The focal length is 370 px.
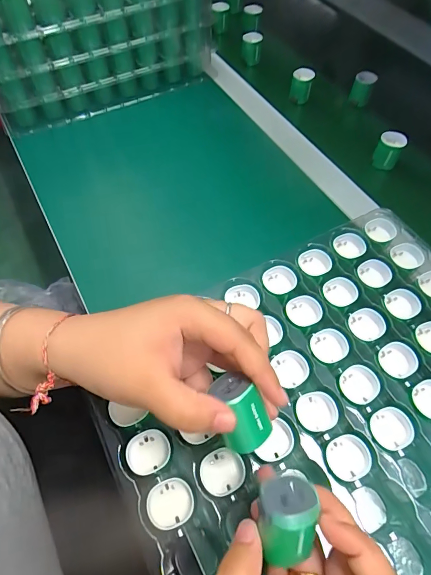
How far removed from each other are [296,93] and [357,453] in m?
0.48

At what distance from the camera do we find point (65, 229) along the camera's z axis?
2.065ft

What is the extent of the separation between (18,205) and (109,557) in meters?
1.24

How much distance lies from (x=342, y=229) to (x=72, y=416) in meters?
0.31

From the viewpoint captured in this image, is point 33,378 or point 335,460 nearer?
point 33,378

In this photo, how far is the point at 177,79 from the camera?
1.722 ft

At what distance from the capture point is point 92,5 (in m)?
0.42

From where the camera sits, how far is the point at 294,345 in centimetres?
29.5

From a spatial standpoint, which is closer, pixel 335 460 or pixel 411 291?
pixel 335 460

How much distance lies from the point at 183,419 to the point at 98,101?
464mm

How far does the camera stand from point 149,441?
0.27 meters

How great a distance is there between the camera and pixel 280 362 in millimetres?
301

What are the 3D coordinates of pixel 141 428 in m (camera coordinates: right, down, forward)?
(-0.053, 0.101, 0.264)

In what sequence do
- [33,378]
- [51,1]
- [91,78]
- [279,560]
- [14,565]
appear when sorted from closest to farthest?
[14,565], [279,560], [33,378], [51,1], [91,78]

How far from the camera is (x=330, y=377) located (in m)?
0.28

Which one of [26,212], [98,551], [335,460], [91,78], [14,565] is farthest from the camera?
[26,212]

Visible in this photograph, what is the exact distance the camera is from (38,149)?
508 mm

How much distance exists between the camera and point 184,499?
25.2cm

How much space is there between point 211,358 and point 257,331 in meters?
0.04

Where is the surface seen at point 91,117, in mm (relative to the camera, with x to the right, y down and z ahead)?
(-170, -233, 502)

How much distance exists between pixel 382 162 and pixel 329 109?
5.64 inches

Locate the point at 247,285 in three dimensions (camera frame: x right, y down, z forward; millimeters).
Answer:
(28, -2, 322)

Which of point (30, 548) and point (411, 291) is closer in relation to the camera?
point (30, 548)
